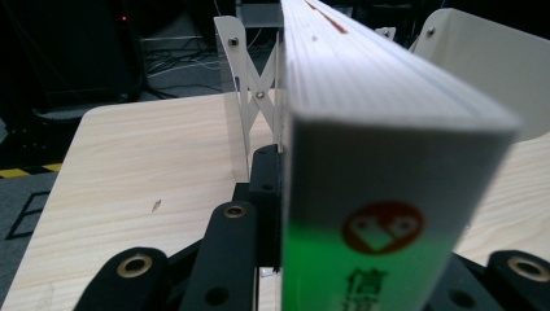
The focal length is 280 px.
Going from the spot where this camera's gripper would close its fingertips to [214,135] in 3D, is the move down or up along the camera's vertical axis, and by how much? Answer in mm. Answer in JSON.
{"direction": "up", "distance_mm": 33}

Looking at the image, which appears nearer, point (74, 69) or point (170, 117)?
point (170, 117)

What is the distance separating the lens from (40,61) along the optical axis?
3.976 feet

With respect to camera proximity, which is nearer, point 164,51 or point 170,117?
point 170,117

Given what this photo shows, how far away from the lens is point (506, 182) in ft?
1.113

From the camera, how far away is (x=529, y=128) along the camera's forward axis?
214 mm

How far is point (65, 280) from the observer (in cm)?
22.6

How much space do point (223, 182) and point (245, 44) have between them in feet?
0.490

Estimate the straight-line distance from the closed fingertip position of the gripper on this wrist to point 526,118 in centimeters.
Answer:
21.5

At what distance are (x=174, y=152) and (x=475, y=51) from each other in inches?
13.27

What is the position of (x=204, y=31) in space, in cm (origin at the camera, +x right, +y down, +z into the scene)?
(-50.2, -89.3, 202.2)

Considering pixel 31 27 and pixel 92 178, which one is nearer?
pixel 92 178

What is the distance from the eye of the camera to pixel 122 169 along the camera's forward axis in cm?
32.6

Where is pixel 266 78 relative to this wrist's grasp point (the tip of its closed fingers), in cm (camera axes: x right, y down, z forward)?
(-1.8, -8.2, 16.5)

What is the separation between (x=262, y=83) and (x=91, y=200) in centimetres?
21.5

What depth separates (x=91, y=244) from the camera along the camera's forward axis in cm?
25.3

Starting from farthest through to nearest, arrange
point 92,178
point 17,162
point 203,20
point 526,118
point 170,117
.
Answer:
point 203,20, point 17,162, point 170,117, point 92,178, point 526,118

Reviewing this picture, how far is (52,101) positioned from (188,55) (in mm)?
966

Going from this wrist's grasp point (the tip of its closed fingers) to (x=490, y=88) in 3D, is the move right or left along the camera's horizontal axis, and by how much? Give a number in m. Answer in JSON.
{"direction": "right", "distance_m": 0.178}

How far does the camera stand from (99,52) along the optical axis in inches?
51.29

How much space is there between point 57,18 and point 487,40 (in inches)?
59.42

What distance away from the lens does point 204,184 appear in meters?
0.314

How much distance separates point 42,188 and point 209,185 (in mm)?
1145

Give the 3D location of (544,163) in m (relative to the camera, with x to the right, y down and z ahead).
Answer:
(0.358, 0.012, 0.369)

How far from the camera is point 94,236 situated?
25.8cm

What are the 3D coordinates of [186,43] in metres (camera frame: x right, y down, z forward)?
(-0.650, -0.829, 2.073)

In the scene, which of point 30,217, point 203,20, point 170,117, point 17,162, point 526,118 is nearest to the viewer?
point 526,118
